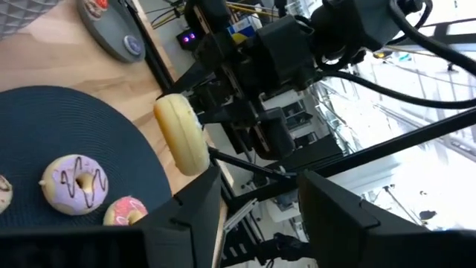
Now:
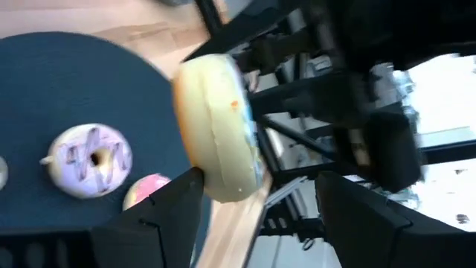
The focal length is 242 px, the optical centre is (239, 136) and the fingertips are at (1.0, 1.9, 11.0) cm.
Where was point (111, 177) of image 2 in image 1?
[93, 197]
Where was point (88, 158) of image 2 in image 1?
[75, 181]
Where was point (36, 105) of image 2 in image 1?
[32, 140]
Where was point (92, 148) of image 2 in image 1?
[78, 172]
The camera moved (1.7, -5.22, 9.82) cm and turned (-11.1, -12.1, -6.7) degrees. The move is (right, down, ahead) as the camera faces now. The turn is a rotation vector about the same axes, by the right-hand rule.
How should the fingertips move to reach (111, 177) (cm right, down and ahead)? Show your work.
Match in image 1: (93, 197)
Lens distortion: small
Without the rotation = (93, 197) rotated by (11.1, 12.1, 6.7) degrees = (155, 133)
Disparity in x = 155 - 111 = 44 px
Pixels from centre = 155 - 239 = -84 px
Depth = (focal length * move right - pixels from centre * move ahead) / disparity = (242 * 1.7 - (-84) * 9.82) / 44 = (411.4 - (-824.88)) / 44 = 1236.28 / 44 = 28.1 cm
Right of the camera ~ -15.1 cm
Down from the camera ~ 4.8 cm
From the fingertips = (right, down, depth) - fingertips = (-15.1, 4.8, 28.1) - (1.0, 1.9, 11.0) = (-16.1, 2.9, 17.1) cm
Between the fingers? no
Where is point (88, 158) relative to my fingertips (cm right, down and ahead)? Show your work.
Match in image 1: (75, 181)
Lens distortion: small
Without the rotation = (75, 181) rotated by (11.1, 12.1, 6.7) degrees = (141, 117)
Disparity in x = 141 - 88 = 53 px
Pixels from centre = 141 - 239 = -98 px
Depth = (focal length * move right - pixels from centre * move ahead) / disparity = (242 * 1.7 - (-98) * 9.82) / 53 = (411.4 - (-962.36)) / 53 = 1373.76 / 53 = 25.9 cm
Right of the camera ~ -16.4 cm
Down from the camera ~ 2.3 cm
From the fingertips = (right, down, depth) - fingertips = (-16.4, 2.3, 25.9) - (1.0, 1.9, 11.0) = (-17.4, 0.4, 14.9) cm
Between the fingers? no
